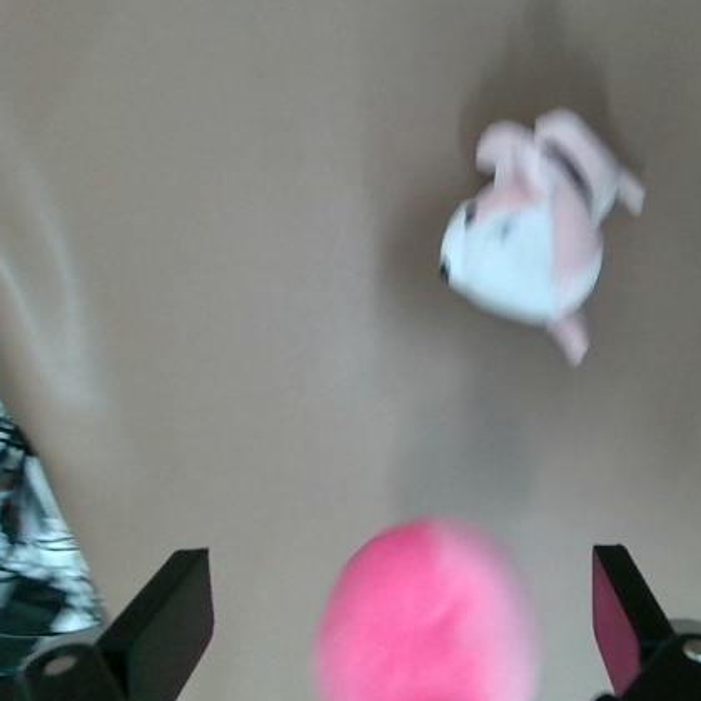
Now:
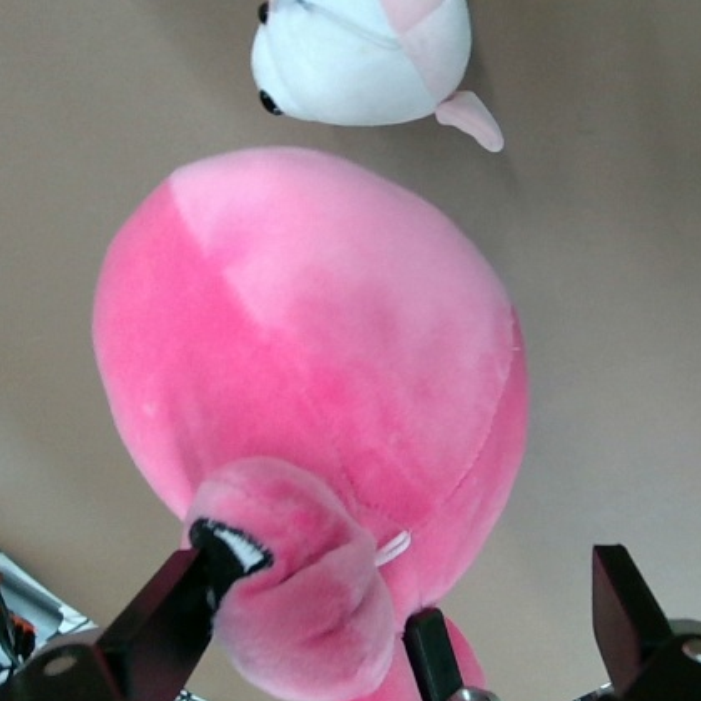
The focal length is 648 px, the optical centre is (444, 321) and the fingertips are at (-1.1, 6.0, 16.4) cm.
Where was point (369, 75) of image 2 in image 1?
[521, 290]
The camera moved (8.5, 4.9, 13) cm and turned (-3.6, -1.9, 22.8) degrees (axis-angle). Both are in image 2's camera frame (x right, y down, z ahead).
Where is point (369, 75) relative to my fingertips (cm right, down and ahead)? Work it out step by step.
Match in image 1: (521, 290)
Lens distortion: small
Without the rotation = (521, 290) rotated by (3.6, 1.9, -22.8) degrees = (517, 218)
Disparity in x = 517 - 369 = 148 px
Pixels from centre = 517 - 444 = 73 px
Depth = (focal length * move right - pixels from centre * move ahead) / disparity = (648 * 8.5 - 73 * 13) / 148 = (5508 - 949) / 148 = 4559 / 148 = 30.8 cm
Right of the camera = (x - centre x) * depth / focal length = (369 - 444) * 30.8 / 648 = -3.6 cm
Down from the camera = (y - centre y) * depth / focal length = (75 - 321) * 30.8 / 648 = -11.7 cm
From the fingertips = (right, down, depth) - fingertips = (-3.6, -11.7, 30.8) - (-1.1, 6.0, 16.4) = (-2.5, -17.7, 14.4) cm
Would closing now pinch that exact spot? no
